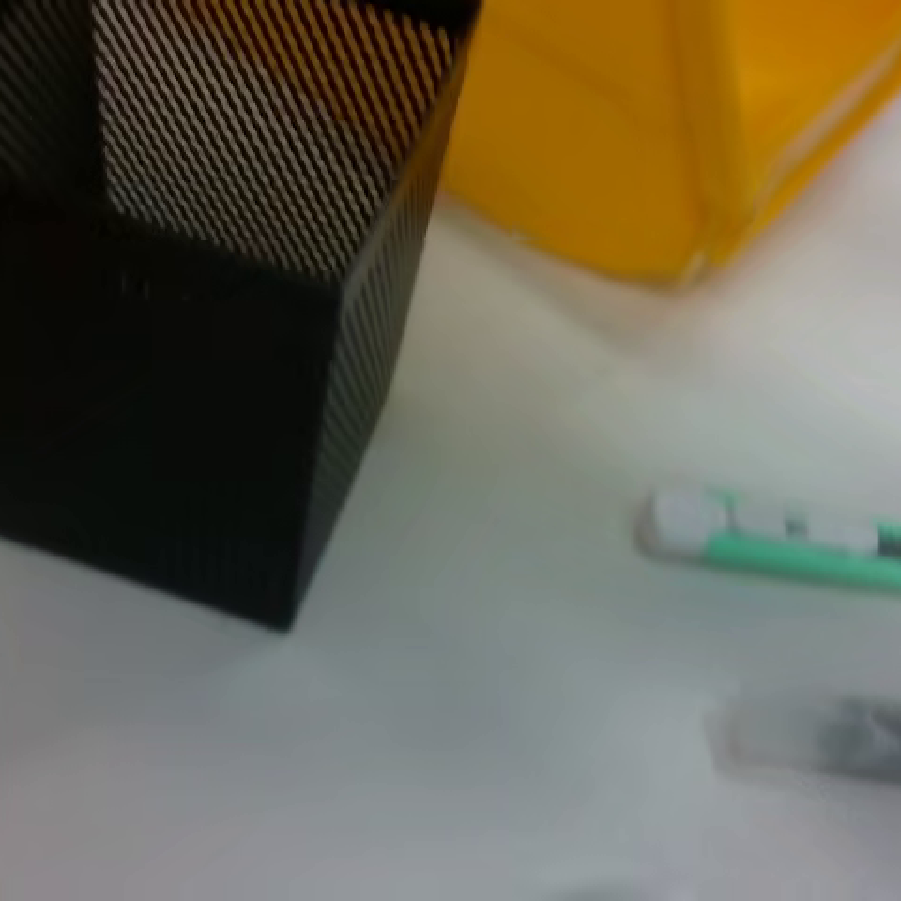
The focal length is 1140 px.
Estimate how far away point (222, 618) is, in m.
0.238
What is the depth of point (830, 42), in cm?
32.5
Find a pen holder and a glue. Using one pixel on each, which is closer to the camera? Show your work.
Pen holder: at (169, 320), depth ≈ 16.6 cm
Glue: at (862, 738), depth ≈ 23.4 cm
Compare the depths: 16.6 < 23.4
Closer: pen holder
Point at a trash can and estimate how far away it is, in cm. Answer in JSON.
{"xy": [674, 130], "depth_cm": 24.9}
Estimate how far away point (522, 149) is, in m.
0.285
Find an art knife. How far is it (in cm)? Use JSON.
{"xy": [815, 547], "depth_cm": 25.4}
